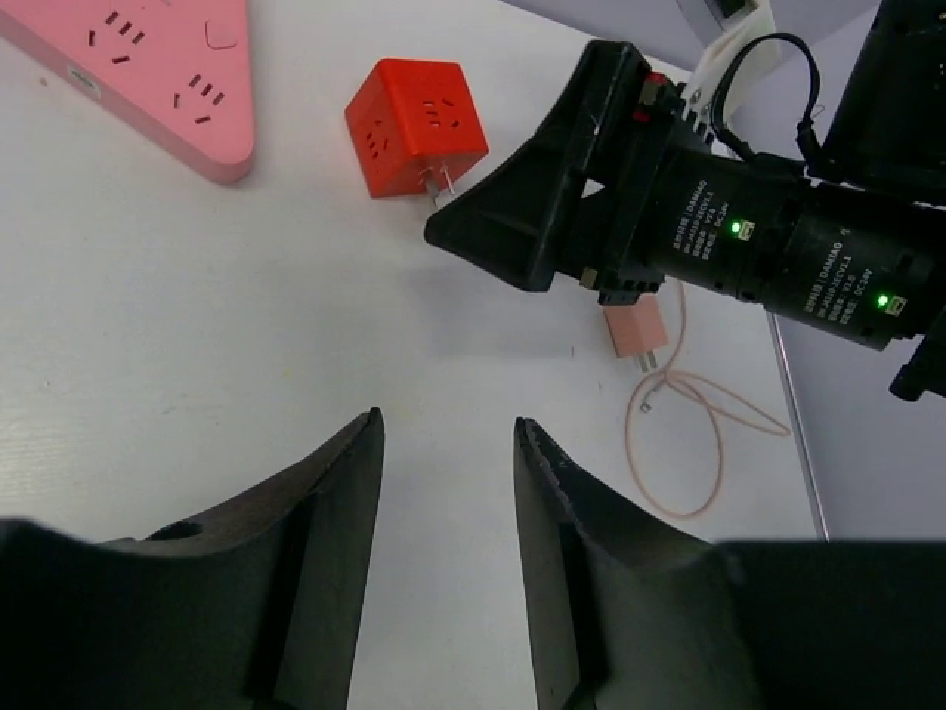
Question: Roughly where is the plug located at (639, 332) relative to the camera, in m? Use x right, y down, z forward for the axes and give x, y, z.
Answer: 0.130, -0.021, 0.446

